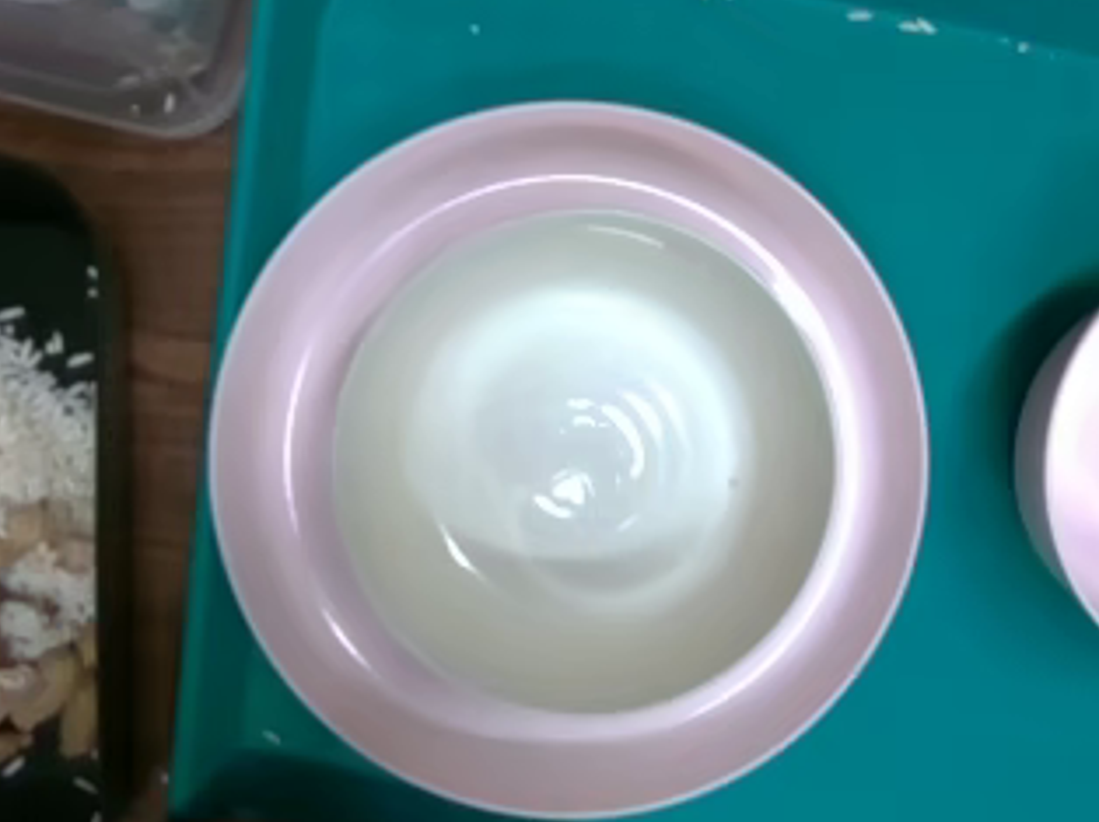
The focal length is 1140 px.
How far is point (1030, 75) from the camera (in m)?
0.321
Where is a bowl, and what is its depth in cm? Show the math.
Location: (568, 473)
Opposite edges: (211, 459), (925, 459)
Size in the image = 925 - 211 = 714 px
True size ≈ 18.3 cm
Depth = focal length · true size / size in the image = 1140 · 18.3 / 714 = 29.2 cm
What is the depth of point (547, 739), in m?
0.310
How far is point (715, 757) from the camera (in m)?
0.309
